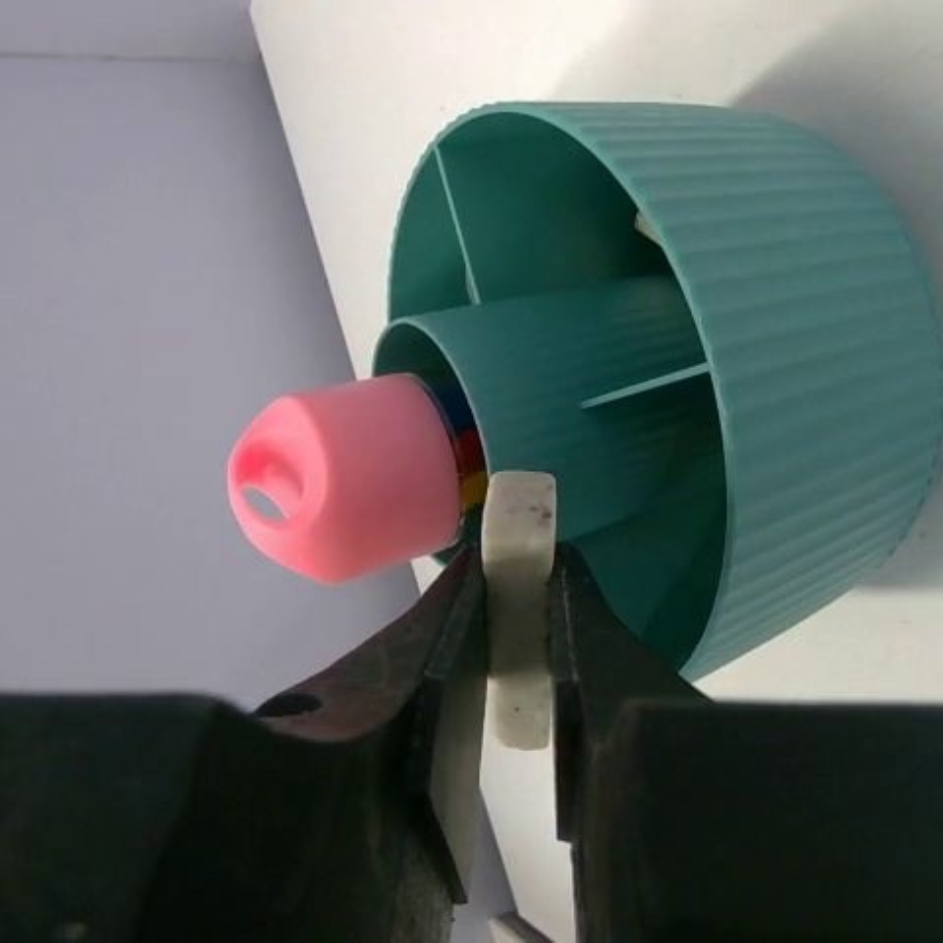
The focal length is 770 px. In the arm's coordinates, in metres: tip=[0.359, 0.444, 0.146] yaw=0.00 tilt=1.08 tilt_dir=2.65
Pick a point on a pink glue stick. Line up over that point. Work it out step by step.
Pink glue stick: pixel (352, 460)
Going straight down, the gripper lands at: (917, 438)
Offset right in the image ≈ -0.027 m
Offset up in the image ≈ 0.017 m (as if seen from straight overhead; perspective puts the point's pixel below the landing spot)
Image right, in the arm's axes = (cos(yaw), sin(yaw)) = (cos(0.00), sin(0.00)) = (1.000, 0.000)
Image up, in the arm's axes = (-sin(yaw), cos(yaw)) = (0.000, 1.000)
Move = offset right × image right + offset up × image up = -0.027 × (1.000, 0.000) + 0.017 × (0.000, 1.000) = (-0.027, 0.017) m
New position = tip + move = (0.359, 0.444) + (-0.027, 0.017) = (0.332, 0.461) m
Length of the move = √((-0.027)² + 0.017²) = 0.032 m
Lined up already (within 0.02 m)? 0.032 ≥ 0.02, so no
